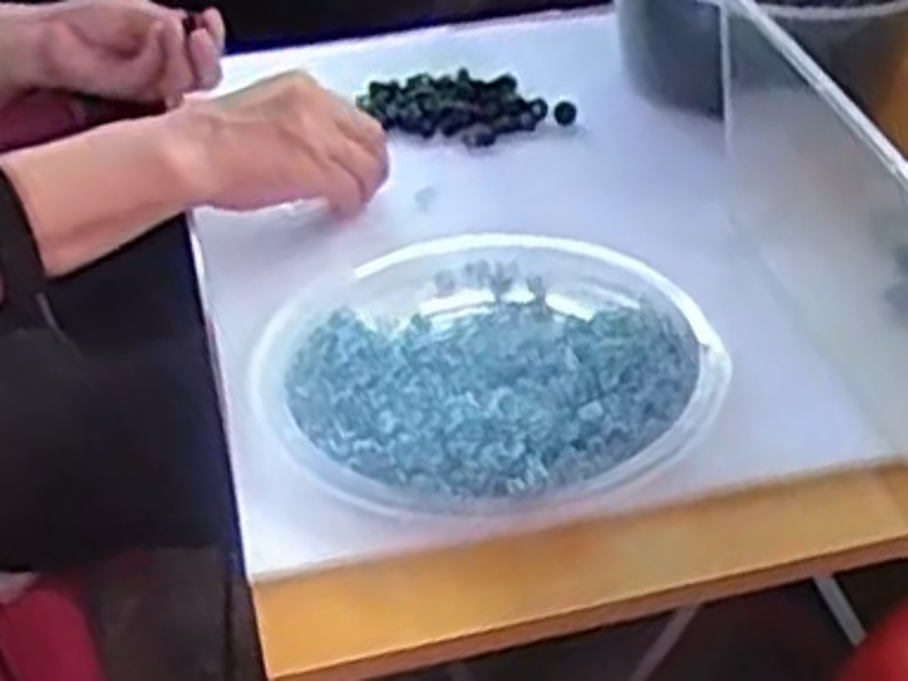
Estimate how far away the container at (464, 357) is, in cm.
73.2
